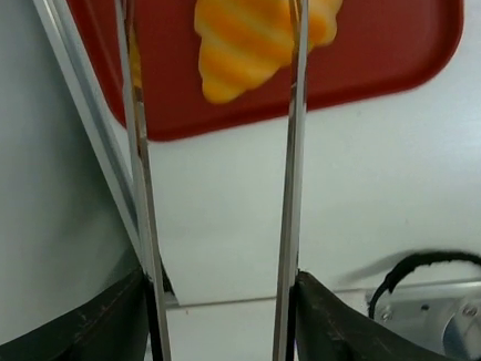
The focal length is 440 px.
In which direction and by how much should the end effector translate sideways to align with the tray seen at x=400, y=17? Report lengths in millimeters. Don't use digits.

Right one hundred millimetres.

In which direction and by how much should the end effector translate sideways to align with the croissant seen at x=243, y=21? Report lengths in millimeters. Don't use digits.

Right nine millimetres.

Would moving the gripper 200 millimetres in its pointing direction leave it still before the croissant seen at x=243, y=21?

No.

